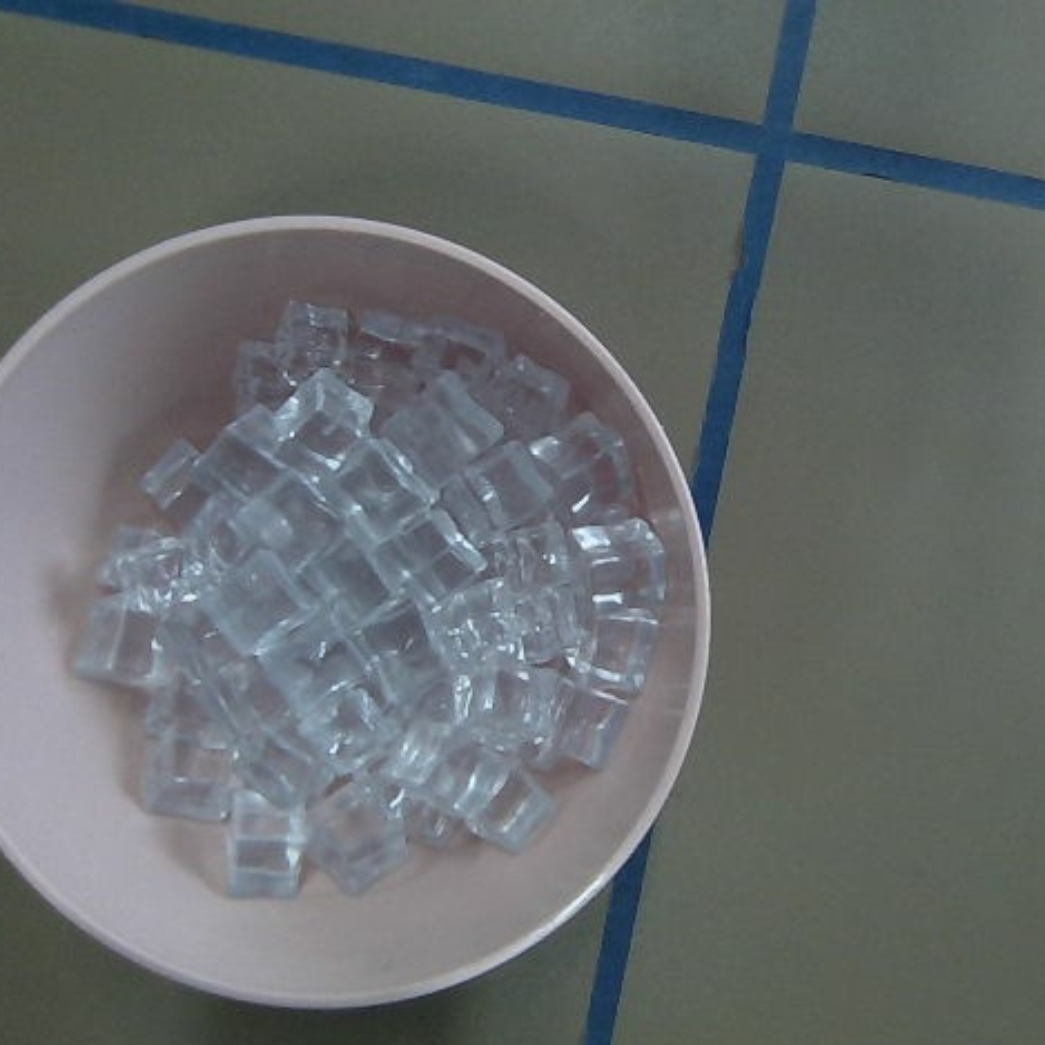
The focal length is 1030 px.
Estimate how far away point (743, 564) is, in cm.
35.5
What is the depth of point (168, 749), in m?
0.312
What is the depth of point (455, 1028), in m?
0.362
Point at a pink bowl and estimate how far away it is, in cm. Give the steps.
Pixel: (119, 373)
Endpoints: (320, 217), (320, 1006)
Span in pixels = 1006 - 217 = 789 px
Physical span ~ 20.1 cm
Distance from the camera = focal length * physical span / span in pixels = 1030 * 20.1 / 789 = 26.2 cm
